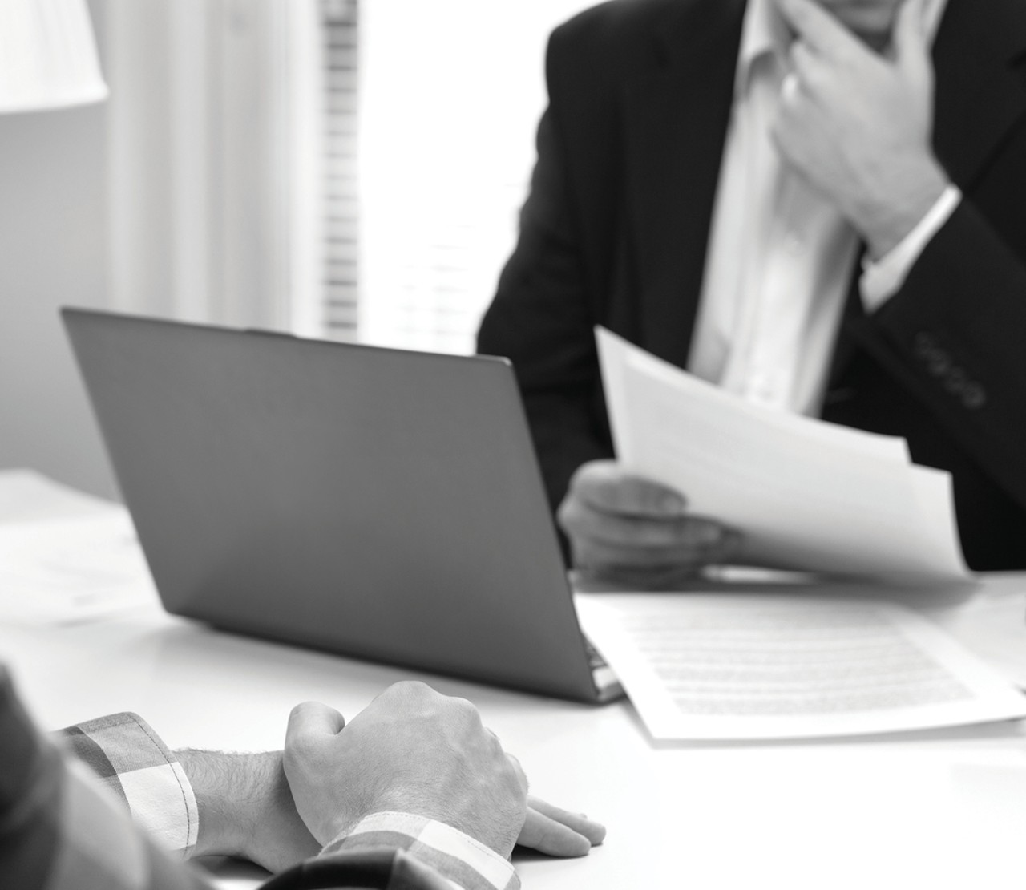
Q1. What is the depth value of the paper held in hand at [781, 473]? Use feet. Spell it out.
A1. four feet

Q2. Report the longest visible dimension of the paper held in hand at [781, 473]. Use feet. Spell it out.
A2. one foot

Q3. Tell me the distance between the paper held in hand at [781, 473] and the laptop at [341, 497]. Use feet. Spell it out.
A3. one foot

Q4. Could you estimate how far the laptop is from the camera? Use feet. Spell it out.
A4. four feet

